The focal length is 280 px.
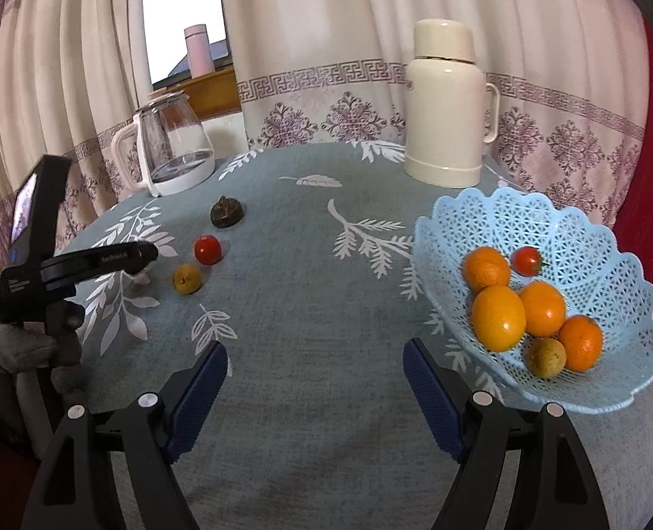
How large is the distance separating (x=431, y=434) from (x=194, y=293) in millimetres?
219

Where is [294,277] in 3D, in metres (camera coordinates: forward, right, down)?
(0.236, -0.027, 0.011)

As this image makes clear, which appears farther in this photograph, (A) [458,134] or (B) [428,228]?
(A) [458,134]

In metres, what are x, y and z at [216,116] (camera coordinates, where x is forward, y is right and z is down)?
(0.597, -0.277, -0.383)

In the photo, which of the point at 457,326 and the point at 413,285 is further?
the point at 413,285

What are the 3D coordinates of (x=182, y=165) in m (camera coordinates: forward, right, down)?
(0.459, -0.274, -0.193)

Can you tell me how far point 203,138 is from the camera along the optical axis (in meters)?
0.468

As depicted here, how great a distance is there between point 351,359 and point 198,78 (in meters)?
0.730

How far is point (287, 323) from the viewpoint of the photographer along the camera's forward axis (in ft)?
0.648

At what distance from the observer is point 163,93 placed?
38.9cm

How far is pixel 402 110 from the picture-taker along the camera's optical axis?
534 mm

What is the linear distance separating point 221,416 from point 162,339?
0.092 meters

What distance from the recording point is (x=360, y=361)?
16.6cm

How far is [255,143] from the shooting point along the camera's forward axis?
1.879ft

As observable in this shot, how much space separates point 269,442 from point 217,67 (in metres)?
0.829

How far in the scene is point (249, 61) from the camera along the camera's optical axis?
45.2cm

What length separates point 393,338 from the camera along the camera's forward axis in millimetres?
177

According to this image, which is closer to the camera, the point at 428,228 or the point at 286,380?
the point at 286,380

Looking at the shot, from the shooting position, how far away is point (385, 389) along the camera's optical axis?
0.487 feet

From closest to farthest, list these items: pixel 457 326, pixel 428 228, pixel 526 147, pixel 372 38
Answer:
pixel 457 326 < pixel 428 228 < pixel 372 38 < pixel 526 147

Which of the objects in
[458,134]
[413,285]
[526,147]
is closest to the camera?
[413,285]

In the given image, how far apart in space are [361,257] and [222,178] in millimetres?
336

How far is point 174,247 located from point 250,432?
9.75 inches
